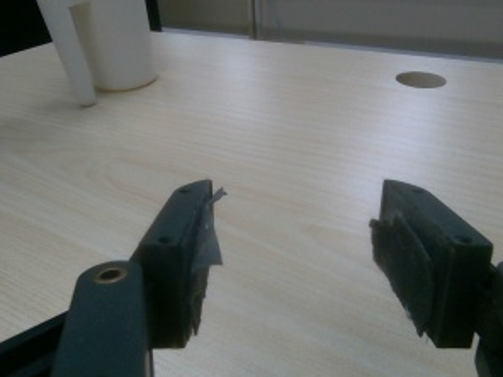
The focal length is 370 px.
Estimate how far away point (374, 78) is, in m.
0.392
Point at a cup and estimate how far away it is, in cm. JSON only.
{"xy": [102, 34], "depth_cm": 34.9}
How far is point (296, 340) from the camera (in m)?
0.153
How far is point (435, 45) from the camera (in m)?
1.484
